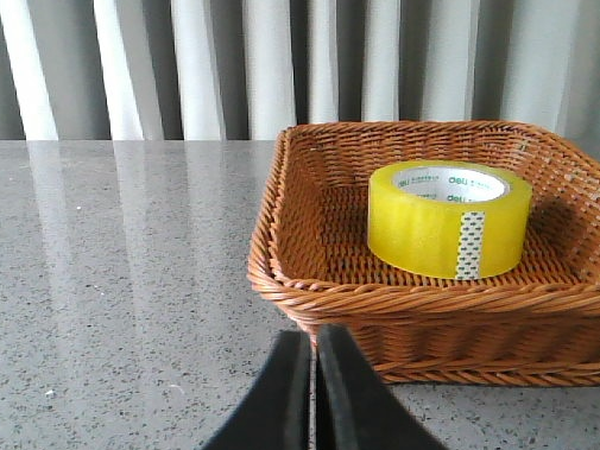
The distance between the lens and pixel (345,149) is 55.0 cm.
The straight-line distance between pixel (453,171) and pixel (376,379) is 37.0 cm.
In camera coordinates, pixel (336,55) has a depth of 73.4 cm.
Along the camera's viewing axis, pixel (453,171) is 43.9 cm out.
